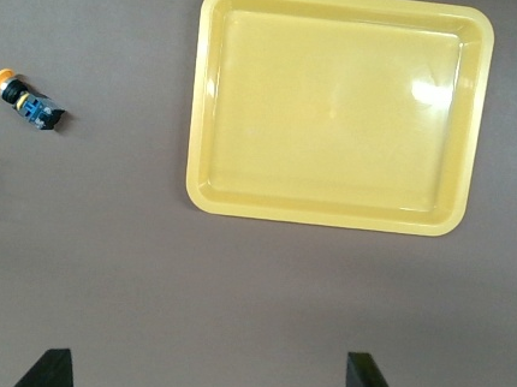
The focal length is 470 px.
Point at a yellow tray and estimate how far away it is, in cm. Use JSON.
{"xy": [336, 115], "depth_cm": 56.3}
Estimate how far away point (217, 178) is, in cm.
57.5
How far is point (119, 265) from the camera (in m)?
0.590
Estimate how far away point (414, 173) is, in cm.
57.2
